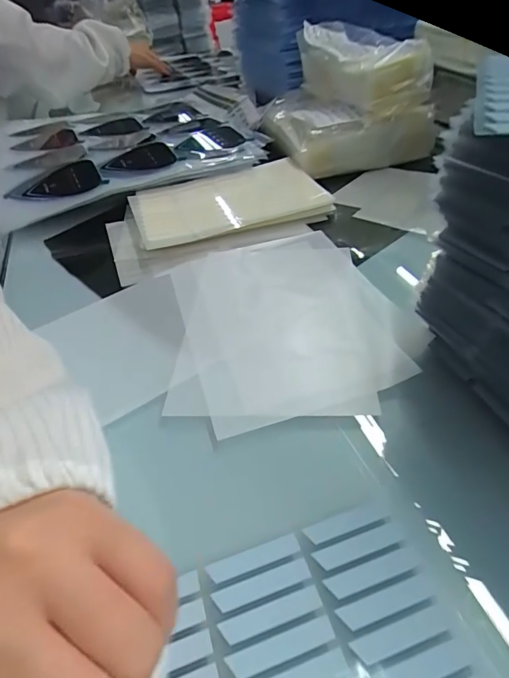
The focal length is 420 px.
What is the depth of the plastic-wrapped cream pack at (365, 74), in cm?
51.1
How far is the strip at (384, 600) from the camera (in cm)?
16.9
